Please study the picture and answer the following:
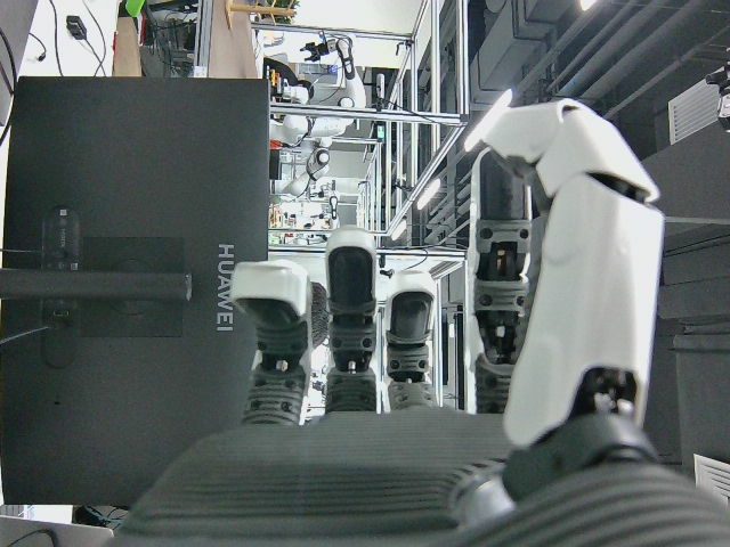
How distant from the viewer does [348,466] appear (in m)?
0.092

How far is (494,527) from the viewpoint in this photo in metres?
0.072

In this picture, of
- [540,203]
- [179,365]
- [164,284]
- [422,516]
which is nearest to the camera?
[422,516]

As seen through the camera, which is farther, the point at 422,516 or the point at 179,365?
the point at 179,365

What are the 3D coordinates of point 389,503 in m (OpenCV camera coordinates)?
(0.004, 0.036, 0.085)

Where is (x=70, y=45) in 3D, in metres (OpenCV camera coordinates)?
(-0.564, -0.443, 1.002)

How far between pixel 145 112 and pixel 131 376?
0.323m

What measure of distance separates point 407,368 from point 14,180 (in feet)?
2.054

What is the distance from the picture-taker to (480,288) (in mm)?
169

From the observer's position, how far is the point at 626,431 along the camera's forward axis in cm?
8.4

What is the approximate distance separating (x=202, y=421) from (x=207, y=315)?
0.412ft

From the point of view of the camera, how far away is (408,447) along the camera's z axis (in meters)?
0.107

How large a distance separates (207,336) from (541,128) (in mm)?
578

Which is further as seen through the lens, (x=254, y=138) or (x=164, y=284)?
(x=254, y=138)

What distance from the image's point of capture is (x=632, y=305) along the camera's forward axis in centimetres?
9.3

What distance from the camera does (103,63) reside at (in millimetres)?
1147

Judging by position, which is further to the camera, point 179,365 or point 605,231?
point 179,365

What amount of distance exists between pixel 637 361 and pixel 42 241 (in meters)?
0.691

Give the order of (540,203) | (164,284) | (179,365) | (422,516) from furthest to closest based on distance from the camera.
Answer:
(179,365) → (164,284) → (540,203) → (422,516)

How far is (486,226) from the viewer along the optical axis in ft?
0.575

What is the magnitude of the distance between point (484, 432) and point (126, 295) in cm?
52.2

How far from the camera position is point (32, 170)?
2.086 ft

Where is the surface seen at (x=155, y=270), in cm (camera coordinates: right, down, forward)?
(-25.3, -0.8, 63.6)
